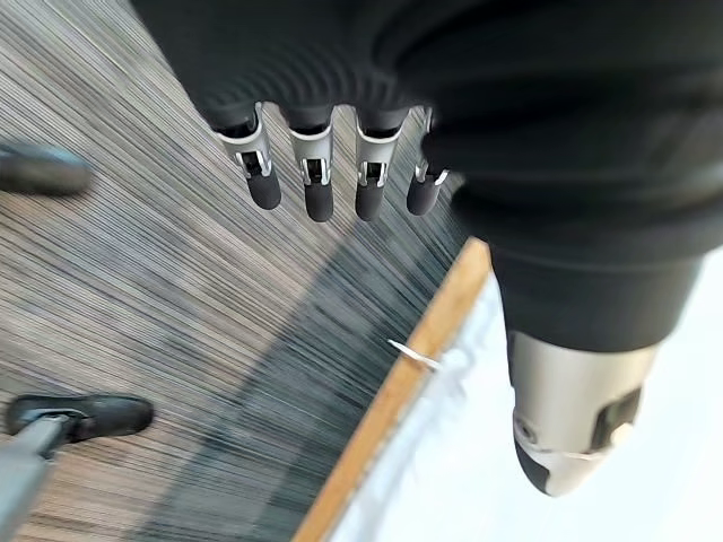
Need depth of the point at (80,260) from the camera. Reply in plain English.
Answer:
Estimated at 45.7 cm.
how far apart the point at (389,516) and the point at (643,492)
Reply in plain English.
Answer:
About 19.7 cm.
camera to the point at (465,451) distance pls
Reply in plain English.
Answer:
Its depth is about 30.7 cm.
